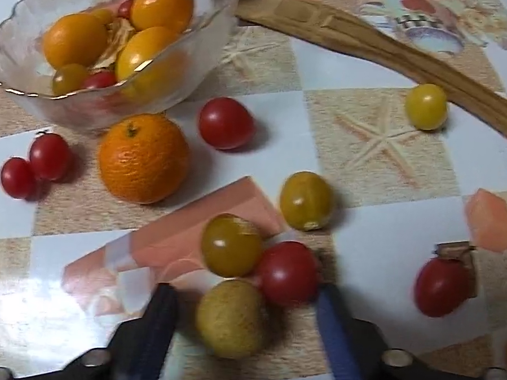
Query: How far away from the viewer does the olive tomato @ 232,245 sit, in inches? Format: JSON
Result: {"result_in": 5}
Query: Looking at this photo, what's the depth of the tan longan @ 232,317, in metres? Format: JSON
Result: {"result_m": 0.10}
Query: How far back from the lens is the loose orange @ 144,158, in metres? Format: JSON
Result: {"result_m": 0.12}
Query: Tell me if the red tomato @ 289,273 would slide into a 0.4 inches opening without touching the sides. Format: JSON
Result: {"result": false}
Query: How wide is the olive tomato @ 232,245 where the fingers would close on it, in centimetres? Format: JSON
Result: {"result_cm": 2}
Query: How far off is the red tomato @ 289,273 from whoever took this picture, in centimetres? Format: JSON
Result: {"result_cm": 11}
